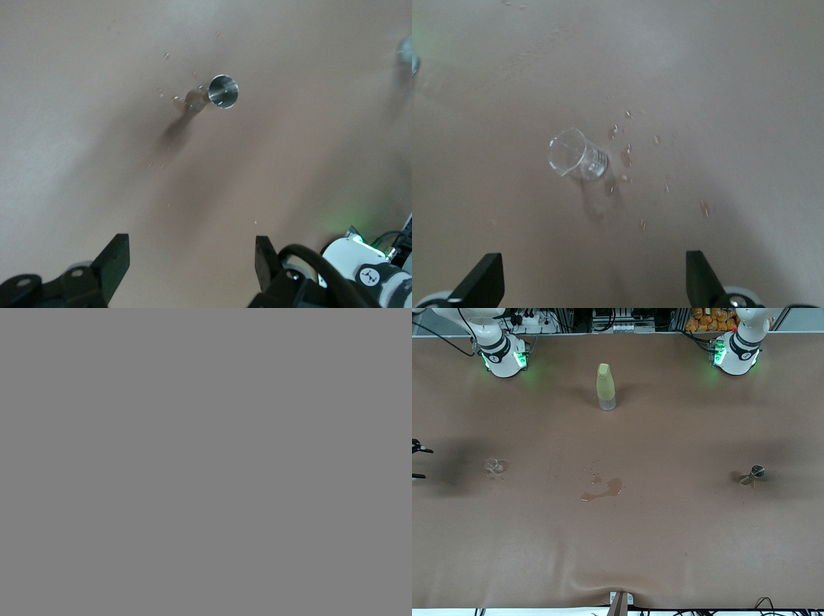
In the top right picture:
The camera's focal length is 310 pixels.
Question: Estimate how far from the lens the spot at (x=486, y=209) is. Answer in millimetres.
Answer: 447 millimetres

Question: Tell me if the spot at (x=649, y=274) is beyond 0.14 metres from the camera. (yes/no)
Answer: Yes

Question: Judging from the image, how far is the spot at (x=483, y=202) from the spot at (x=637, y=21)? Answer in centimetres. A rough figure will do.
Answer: 34 centimetres

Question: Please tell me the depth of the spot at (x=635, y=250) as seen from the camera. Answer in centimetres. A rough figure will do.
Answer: 34 centimetres

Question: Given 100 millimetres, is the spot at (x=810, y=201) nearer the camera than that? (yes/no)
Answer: No

